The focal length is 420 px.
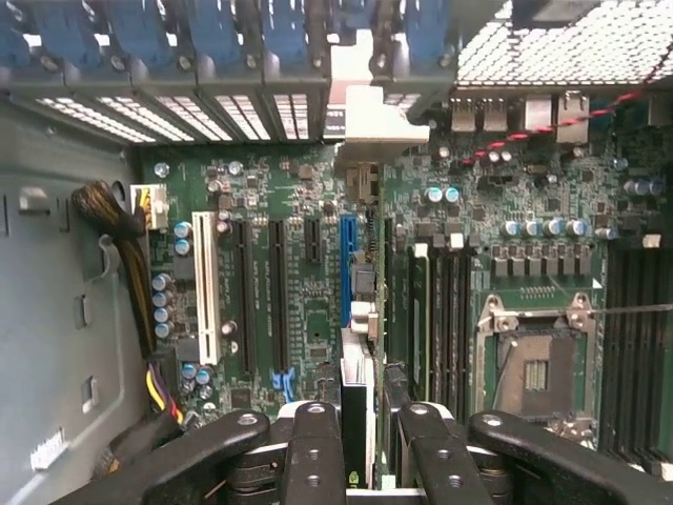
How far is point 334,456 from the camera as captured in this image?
0.085 metres

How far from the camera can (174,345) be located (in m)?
0.243

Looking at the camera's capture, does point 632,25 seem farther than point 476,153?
No

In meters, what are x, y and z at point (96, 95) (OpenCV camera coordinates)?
(-0.080, -0.055, 0.138)

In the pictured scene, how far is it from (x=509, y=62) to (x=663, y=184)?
0.153 meters

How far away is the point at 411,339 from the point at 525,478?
15.5 cm

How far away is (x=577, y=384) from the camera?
0.851ft

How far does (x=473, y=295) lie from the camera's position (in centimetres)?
25.0

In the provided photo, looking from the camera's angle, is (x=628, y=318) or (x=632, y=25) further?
(x=628, y=318)

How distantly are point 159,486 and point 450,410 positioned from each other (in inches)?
8.30

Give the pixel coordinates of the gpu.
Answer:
(358, 394)

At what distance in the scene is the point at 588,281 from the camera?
0.253m

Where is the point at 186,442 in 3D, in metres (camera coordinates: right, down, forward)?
(-0.033, 0.041, 0.092)

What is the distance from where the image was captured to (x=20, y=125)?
147mm

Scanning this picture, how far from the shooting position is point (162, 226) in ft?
0.748

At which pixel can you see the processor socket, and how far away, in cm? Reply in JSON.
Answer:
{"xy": [536, 358], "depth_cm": 25.4}

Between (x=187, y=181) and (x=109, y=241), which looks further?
(x=187, y=181)

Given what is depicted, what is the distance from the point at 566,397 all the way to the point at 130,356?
0.862 ft

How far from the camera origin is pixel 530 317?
252mm
